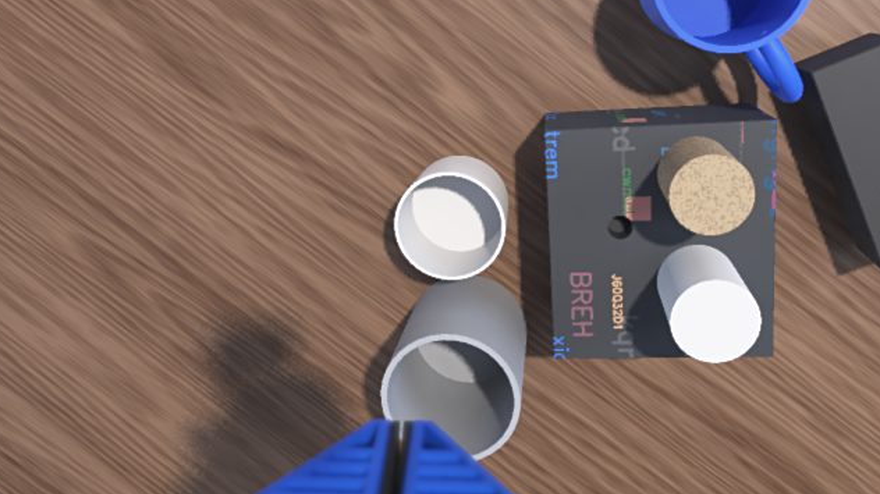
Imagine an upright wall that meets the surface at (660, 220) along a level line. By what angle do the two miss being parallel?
90 deg

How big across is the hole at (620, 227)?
0.5 inches

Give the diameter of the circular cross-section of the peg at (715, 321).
1.5 inches

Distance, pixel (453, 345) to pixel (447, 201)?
3.5 inches

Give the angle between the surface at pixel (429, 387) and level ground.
90 deg

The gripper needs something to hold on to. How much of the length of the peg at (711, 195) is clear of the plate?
1.8 inches

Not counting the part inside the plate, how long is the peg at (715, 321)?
2.1 inches

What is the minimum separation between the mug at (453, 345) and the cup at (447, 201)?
0.6 inches

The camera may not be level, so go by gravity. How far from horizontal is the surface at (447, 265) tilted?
89 deg

